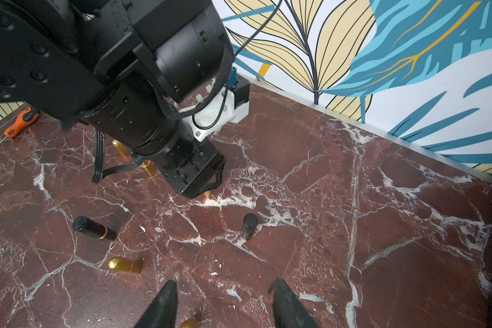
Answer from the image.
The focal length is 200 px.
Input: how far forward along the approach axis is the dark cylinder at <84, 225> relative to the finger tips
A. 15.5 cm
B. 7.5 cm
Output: A
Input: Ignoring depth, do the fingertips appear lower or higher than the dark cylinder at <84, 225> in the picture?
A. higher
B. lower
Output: B
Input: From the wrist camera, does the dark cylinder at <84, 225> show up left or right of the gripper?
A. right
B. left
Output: B
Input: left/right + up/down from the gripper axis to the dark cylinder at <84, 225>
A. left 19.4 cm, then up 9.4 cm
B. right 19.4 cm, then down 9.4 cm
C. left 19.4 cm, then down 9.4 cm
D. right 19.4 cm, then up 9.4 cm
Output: C
